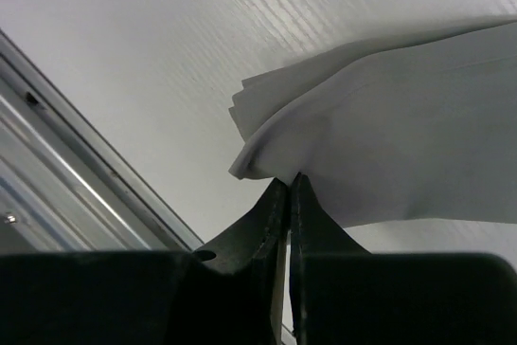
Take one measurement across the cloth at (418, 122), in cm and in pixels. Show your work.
Physical size ≈ 7.8 cm
Edge pixels: (418, 36), (418, 217)
Size in pixels = 217 - 36 = 181 px
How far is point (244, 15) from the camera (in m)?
0.162
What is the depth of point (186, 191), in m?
0.212
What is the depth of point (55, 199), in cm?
24.9
